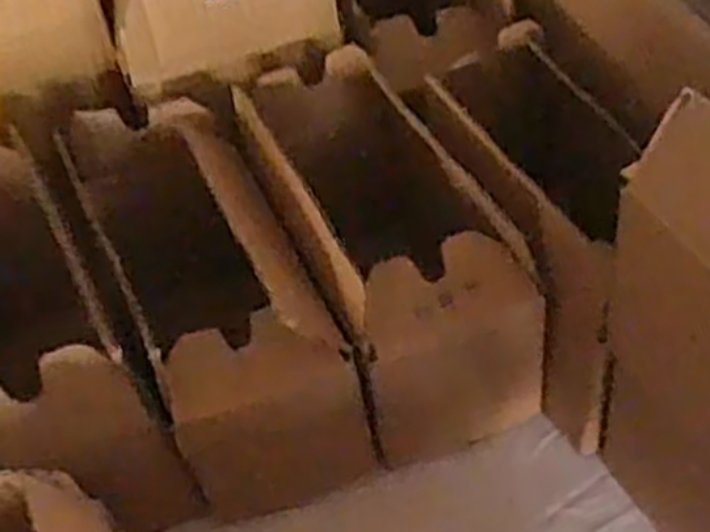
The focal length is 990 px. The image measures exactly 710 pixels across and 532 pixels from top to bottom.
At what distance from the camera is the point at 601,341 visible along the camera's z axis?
0.48 meters

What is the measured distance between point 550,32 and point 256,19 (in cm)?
17.1

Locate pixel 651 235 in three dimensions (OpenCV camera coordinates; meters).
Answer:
(0.114, -0.012, 0.379)

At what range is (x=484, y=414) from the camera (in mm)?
547

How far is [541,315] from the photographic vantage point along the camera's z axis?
0.51m

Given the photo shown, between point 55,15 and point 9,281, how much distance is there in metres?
0.15

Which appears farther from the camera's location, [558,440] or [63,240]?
[558,440]

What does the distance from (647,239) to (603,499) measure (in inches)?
8.69

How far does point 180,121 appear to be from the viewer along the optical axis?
1.784 ft

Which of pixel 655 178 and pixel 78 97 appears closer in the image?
pixel 655 178

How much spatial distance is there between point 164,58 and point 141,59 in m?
0.01

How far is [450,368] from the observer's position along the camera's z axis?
20.15 inches

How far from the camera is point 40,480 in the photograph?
413mm

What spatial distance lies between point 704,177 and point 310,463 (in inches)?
10.89

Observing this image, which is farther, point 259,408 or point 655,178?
point 259,408

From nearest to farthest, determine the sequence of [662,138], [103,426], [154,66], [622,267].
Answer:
1. [662,138]
2. [622,267]
3. [103,426]
4. [154,66]

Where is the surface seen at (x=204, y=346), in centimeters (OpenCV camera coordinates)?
(-7.5, 4.0, 49.6)

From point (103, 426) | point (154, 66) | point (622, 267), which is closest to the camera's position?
point (622, 267)

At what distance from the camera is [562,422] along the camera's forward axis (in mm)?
569

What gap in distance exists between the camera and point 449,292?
500 millimetres

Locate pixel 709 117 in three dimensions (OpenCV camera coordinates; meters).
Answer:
(0.122, -0.051, 0.340)

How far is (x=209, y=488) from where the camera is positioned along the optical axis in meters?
0.52

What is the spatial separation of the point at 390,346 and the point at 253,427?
80 millimetres
